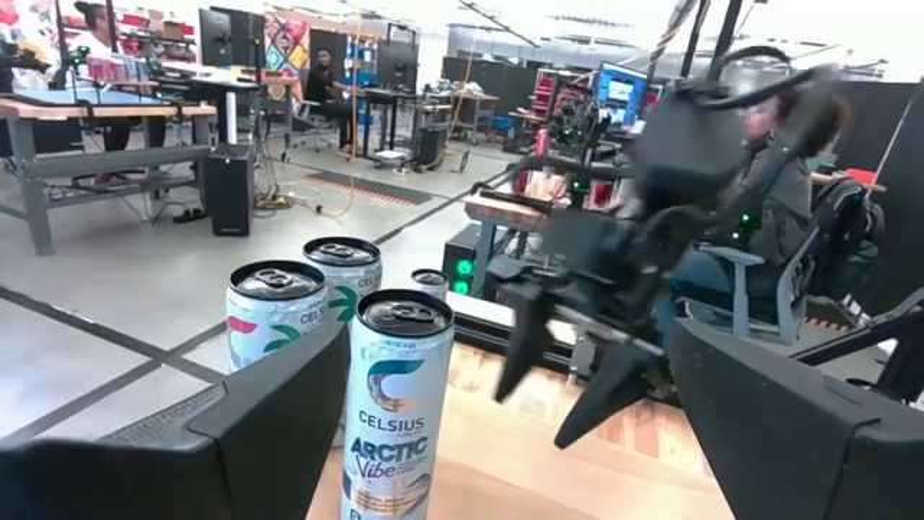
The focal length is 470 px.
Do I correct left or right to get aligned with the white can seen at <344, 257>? left
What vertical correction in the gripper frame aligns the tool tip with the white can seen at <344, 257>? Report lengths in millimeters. 51 millimeters down
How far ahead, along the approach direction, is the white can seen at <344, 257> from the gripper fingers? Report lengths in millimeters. approx. 208 millimeters
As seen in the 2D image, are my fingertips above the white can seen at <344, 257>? no
